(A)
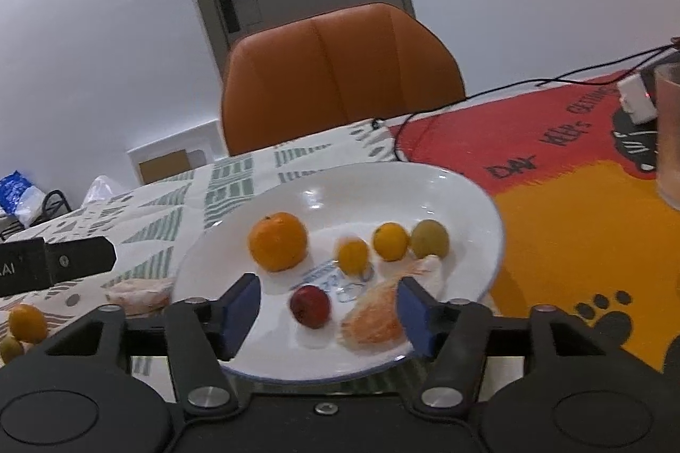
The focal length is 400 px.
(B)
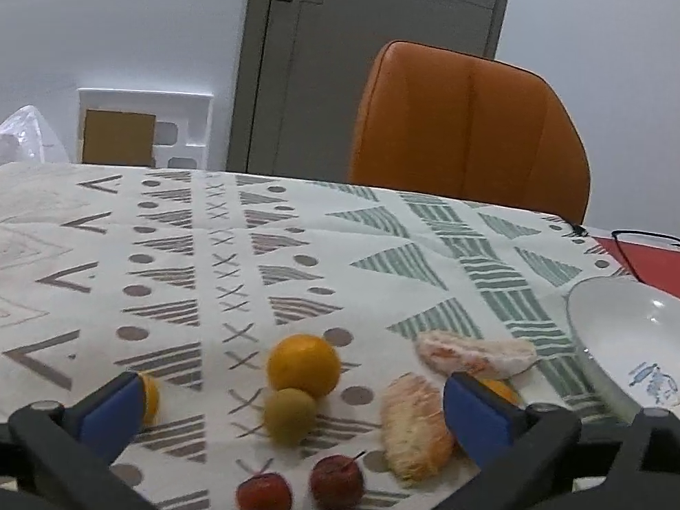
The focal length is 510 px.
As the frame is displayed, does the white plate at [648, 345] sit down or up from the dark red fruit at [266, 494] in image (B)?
Up.

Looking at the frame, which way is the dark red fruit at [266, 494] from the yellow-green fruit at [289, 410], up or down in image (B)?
Down.

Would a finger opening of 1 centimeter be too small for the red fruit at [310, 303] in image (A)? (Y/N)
Y.

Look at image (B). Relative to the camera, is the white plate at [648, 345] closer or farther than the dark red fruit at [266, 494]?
Farther.

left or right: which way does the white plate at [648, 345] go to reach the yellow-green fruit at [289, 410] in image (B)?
Left.

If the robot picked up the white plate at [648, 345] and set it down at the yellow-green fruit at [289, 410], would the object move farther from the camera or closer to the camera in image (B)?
Closer.

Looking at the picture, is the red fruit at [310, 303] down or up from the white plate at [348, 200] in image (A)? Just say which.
Down.

